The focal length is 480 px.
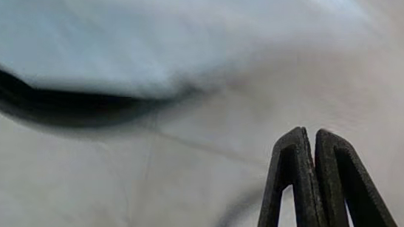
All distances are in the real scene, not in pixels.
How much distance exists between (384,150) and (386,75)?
8.9 cm

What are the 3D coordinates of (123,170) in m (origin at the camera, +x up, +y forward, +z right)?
(-0.074, 0.631, -0.100)

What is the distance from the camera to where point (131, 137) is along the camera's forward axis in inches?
24.57

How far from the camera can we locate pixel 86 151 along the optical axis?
25.25 inches

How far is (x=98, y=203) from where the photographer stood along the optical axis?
644 mm

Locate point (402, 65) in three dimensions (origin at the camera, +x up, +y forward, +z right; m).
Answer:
(0.058, 0.536, 0.233)

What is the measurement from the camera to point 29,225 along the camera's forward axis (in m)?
0.670

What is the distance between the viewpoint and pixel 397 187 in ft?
1.795

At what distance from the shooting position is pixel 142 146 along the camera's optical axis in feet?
2.041

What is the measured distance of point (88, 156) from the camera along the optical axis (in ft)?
2.105

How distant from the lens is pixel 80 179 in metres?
0.647

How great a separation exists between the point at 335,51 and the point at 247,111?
0.127 metres

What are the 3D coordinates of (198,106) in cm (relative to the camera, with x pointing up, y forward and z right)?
(0.7, 60.0, -0.3)

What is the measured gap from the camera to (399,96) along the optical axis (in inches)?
21.25
